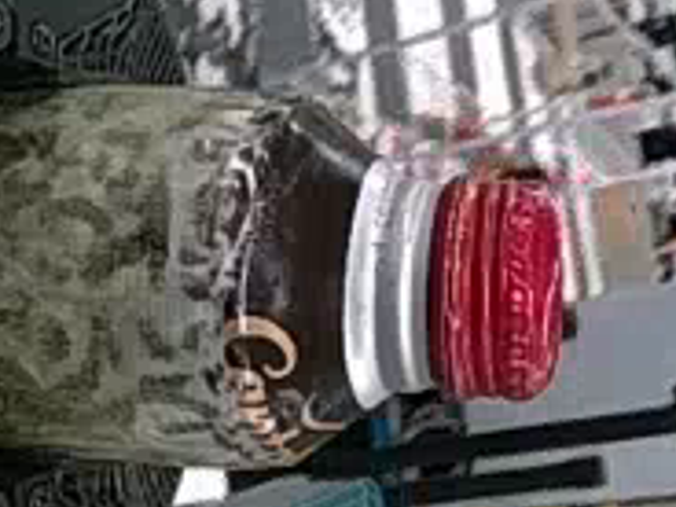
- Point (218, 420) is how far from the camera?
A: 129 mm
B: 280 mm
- A
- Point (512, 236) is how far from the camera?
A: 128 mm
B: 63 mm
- A
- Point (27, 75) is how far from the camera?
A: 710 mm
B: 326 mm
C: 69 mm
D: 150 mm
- D
